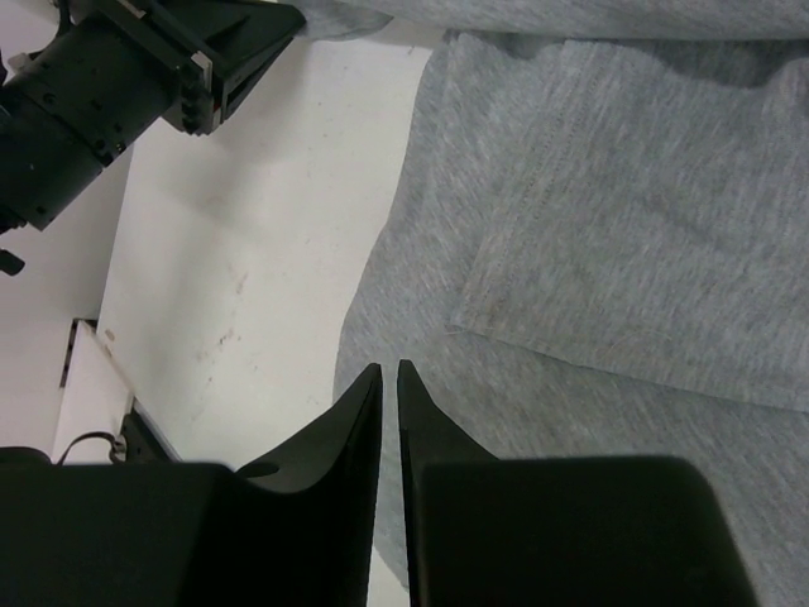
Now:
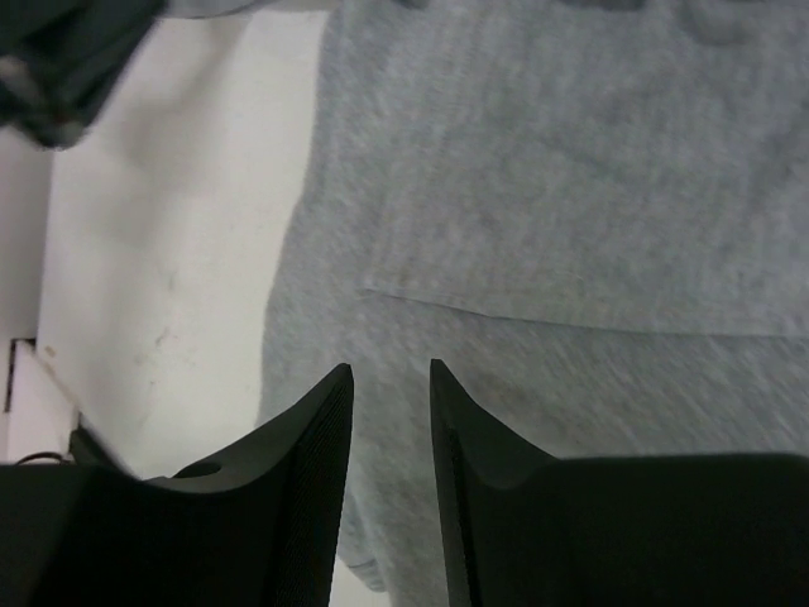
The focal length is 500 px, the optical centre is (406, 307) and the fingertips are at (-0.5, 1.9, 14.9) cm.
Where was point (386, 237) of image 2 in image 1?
[478, 277]
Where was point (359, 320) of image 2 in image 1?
[443, 354]
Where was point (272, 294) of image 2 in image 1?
[349, 313]
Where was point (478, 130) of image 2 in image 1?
[580, 186]
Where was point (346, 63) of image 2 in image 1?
[451, 106]
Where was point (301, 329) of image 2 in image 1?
[377, 352]
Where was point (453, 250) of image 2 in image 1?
[543, 297]
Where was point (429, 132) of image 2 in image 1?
[532, 183]
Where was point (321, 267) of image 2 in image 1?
[406, 296]
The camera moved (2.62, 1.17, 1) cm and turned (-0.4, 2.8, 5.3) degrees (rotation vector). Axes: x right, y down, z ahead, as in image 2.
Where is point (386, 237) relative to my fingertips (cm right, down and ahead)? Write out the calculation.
In image 1: (478, 277)
Lens distortion: small
With the camera's turn undone = (478, 277) rotated by (0.4, -2.8, -5.3) degrees = (450, 268)
Shift in x = 450 − 386 = 64 px
Pixels from centre = 450 − 406 = 44 px
Depth = (focal length × move right − pixels from centre × move ahead) ÷ shift = (500 × 2.62 − 44 × 1) ÷ 64 = (1310 − 44) ÷ 64 = 1266 ÷ 64 = 19.8 cm
Right of the camera = (x − centre x) × depth ÷ focal length = (386 − 406) × 19.8 ÷ 500 = -0.8 cm
Down from the camera = (y − centre y) × depth ÷ focal length = (237 − 307) × 19.8 ÷ 500 = -2.8 cm
From the fingertips = (right, down, depth) − fingertips = (-0.8, -2.8, 19.8) − (-0.5, 1.9, 14.9) = (-0.3, -4.7, 4.9) cm
Between the fingers? no
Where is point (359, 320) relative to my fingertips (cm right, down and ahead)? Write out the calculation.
In image 1: (443, 354)
Lens distortion: small
With the camera's turn undone = (443, 354) rotated by (0.4, -2.8, -5.3) degrees = (423, 348)
Shift in x = 423 − 359 = 64 px
Pixels from centre = 423 − 406 = 17 px
Depth = (focal length × move right − pixels from centre × move ahead) ÷ shift = (500 × 2.62 − 17 × 1) ÷ 64 = (1310 − 17) ÷ 64 = 1293 ÷ 64 = 20.2 cm
Right of the camera = (x − centre x) × depth ÷ focal length = (359 − 406) × 20.2 ÷ 500 = -1.9 cm
Down from the camera = (y − centre y) × depth ÷ focal length = (320 − 307) × 20.2 ÷ 500 = 0.5 cm
From the fingertips = (right, down, depth) − fingertips = (-1.9, 0.5, 20.2) − (-0.5, 1.9, 14.9) = (-1.4, -1.4, 5.3) cm
Between the fingers? no
